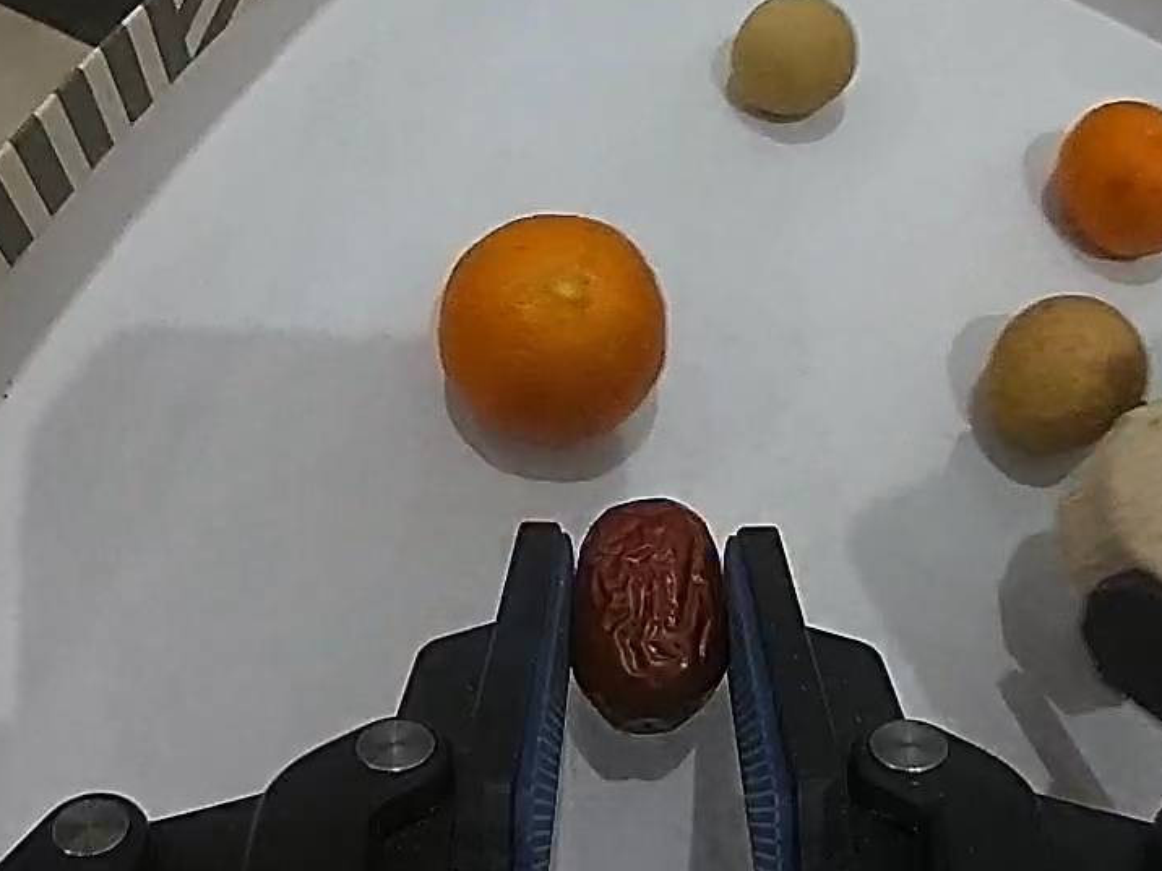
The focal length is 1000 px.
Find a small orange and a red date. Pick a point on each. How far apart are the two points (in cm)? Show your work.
Small orange: at (550, 313), depth ≈ 13.5 cm
Red date: at (649, 592), depth ≈ 11.5 cm
Gap in the image plane ≈ 3.5 cm
Depth gap = 13.5 − 11.5 = 2.0 cm
Straight-line distance = √(gap in the image plane² + depth gap²) = √(3.5² + 2.0²) = 4.0 cm
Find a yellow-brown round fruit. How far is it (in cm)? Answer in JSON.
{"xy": [1063, 372], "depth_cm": 14.8}
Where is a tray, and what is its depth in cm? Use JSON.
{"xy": [127, 505], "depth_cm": 13.9}
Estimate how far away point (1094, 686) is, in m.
0.145
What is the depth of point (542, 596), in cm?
10.5
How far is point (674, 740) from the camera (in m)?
0.134
